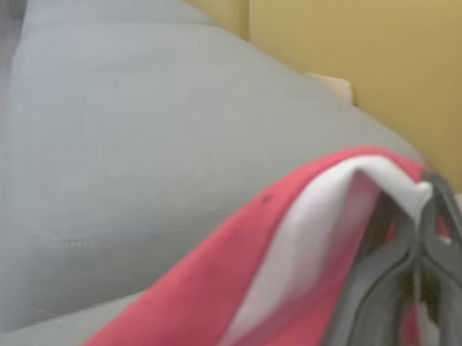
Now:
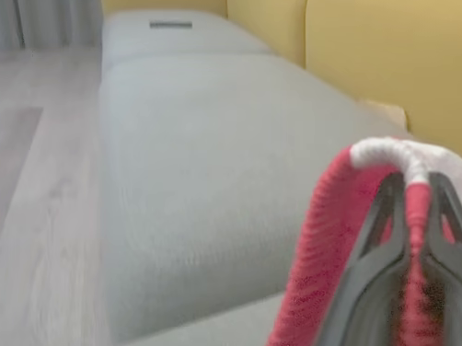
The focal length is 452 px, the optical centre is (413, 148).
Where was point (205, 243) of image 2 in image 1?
[104, 220]
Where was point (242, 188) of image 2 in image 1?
[155, 159]
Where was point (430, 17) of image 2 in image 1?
out of view
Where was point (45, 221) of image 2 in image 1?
out of view
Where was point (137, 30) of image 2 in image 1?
out of view
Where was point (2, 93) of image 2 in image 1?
out of view
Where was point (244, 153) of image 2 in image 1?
[162, 122]
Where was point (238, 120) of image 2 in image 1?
[161, 88]
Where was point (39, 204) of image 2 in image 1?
out of view
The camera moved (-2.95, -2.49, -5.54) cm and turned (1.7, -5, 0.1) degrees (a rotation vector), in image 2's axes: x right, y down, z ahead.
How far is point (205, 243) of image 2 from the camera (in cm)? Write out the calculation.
Match in image 1: (104, 220)
Lens distortion: too large to triangulate
Depth by eye ≈ 54.7 cm
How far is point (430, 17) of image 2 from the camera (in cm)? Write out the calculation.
Match in image 1: out of view, so can't triangulate
Depth by eye ≈ 95.1 cm
